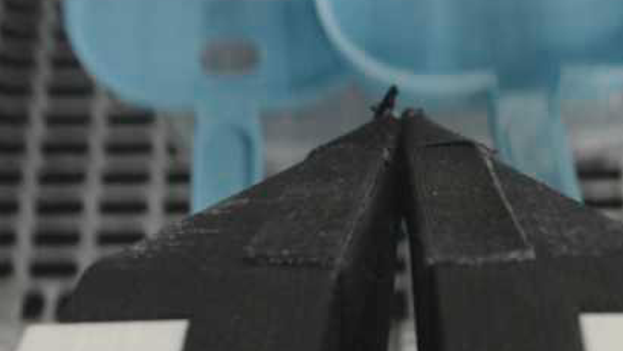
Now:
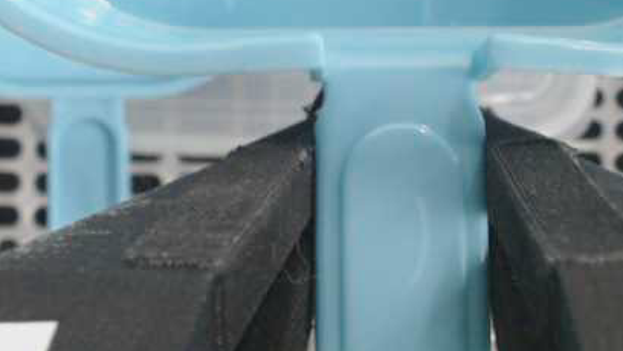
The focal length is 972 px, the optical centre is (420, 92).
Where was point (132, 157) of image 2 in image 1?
[260, 168]
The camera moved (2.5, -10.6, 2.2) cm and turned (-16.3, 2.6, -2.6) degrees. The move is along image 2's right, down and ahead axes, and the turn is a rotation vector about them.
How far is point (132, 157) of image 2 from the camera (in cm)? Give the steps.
Match in image 1: (260, 168)
Lens distortion: small
With the camera's turn undone = (260, 168) rotated by (16.3, -2.6, 2.6) degrees = (213, -121)
Shift in y = -121 − 157 = -278 px
Pixels from centre = -121 − 92 = -213 px
Depth = (focal length × move down − pixels from centre × move ahead) / shift = (972 × (-10.6) − (-213) × 2.2) / (-278) = (-10303.2 − (-468.6)) / (-278) = -9834.6 / (-278) = 35.4 cm
